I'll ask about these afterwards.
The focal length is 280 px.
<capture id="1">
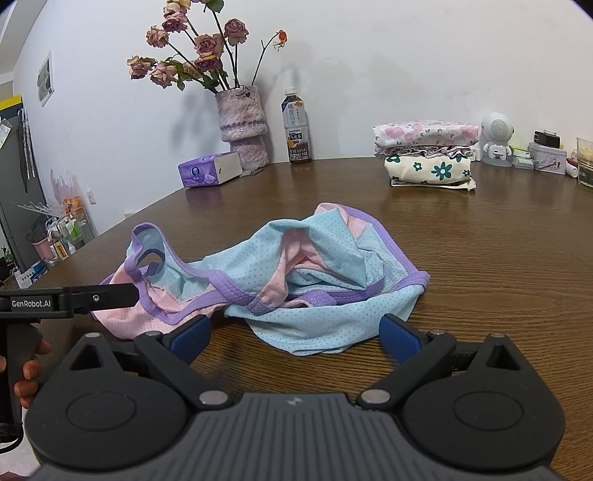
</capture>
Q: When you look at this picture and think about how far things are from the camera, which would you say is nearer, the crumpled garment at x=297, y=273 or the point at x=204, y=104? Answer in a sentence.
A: Depth-wise, of the crumpled garment at x=297, y=273 and the point at x=204, y=104, the nearer is the crumpled garment at x=297, y=273.
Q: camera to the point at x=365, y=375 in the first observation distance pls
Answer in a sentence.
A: The point at x=365, y=375 in the first observation has a depth from the camera of 14.5 cm.
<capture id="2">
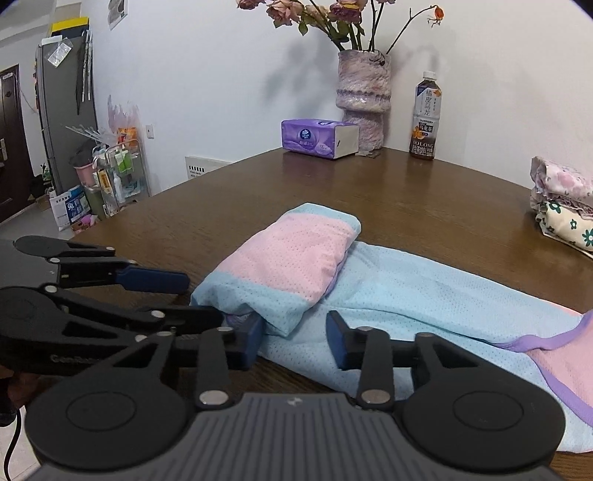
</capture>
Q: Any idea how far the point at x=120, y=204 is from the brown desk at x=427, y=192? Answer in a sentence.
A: The vector from the point at x=120, y=204 to the brown desk at x=427, y=192 has a length of 179.0 cm.
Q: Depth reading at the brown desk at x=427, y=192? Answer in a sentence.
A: The depth of the brown desk at x=427, y=192 is 38.9 cm.
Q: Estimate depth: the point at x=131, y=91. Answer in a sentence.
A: The point at x=131, y=91 appears at a camera distance of 129.2 cm.
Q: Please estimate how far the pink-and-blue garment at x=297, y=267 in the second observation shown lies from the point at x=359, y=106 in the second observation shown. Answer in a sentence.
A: The actual distance between the pink-and-blue garment at x=297, y=267 in the second observation shown and the point at x=359, y=106 in the second observation shown is close to 50.3 cm.
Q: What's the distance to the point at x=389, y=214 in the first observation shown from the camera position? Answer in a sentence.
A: From where the picture was taken, the point at x=389, y=214 in the first observation shown is about 33.8 cm away.
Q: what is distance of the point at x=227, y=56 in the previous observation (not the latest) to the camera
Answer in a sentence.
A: In camera coordinates, the point at x=227, y=56 in the previous observation (not the latest) has a depth of 63.6 cm.
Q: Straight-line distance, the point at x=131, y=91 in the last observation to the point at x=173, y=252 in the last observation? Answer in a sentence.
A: The straight-line distance between the point at x=131, y=91 in the last observation and the point at x=173, y=252 in the last observation is 168.7 cm.
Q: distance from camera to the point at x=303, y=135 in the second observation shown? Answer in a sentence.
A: As far as I can tell, the point at x=303, y=135 in the second observation shown is 52.6 cm from the camera.
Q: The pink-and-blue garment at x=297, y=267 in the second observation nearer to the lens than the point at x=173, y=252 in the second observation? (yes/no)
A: Yes.
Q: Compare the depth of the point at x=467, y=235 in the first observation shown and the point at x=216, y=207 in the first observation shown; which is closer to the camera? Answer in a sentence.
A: Of the two, the point at x=467, y=235 in the first observation shown and the point at x=216, y=207 in the first observation shown, the one nearest the camera is the point at x=467, y=235 in the first observation shown.
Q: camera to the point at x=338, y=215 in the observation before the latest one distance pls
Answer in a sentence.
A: The range from the camera to the point at x=338, y=215 in the observation before the latest one is 20.0 cm.
